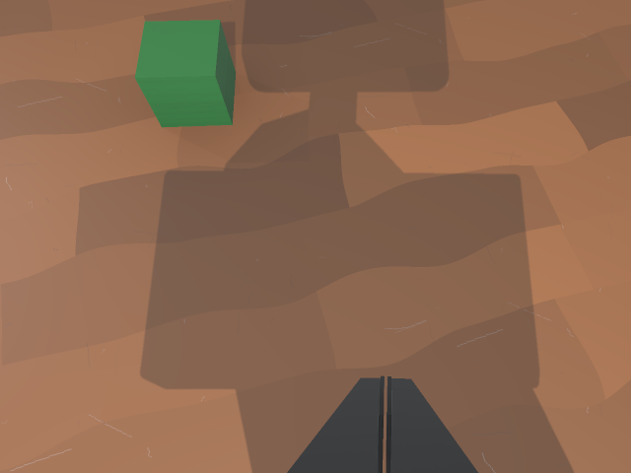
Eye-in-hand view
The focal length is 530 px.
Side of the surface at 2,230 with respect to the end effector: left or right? That's left.
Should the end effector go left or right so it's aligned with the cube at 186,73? Left for the cube at 186,73.
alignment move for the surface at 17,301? 13.7 cm to the left and 1.4 cm up, roughly.
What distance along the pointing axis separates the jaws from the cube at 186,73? Estimated 7.9 cm.
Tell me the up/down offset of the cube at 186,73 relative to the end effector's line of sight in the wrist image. Looks like 9.9 cm up.
